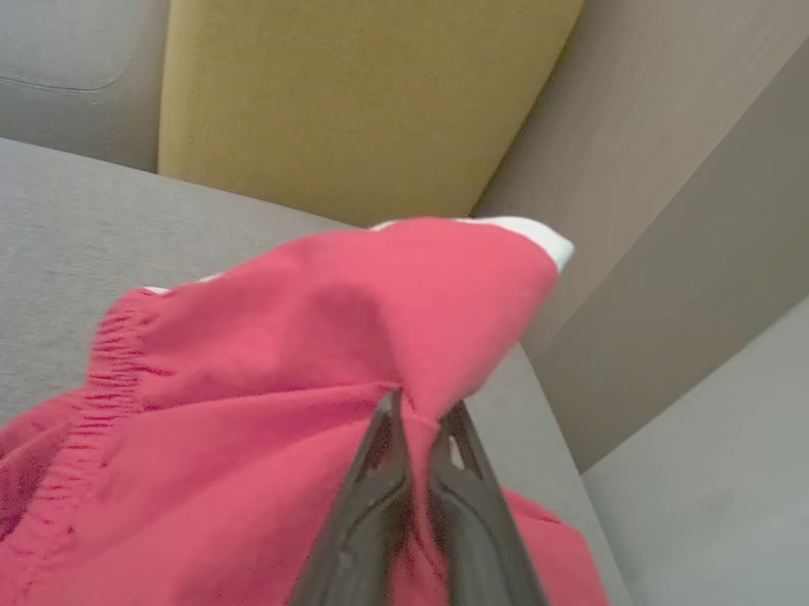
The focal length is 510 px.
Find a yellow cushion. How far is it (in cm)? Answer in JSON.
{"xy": [361, 62], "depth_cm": 37.9}
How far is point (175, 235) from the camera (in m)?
0.312
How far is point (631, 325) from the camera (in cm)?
43.2
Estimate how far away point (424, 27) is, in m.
0.370
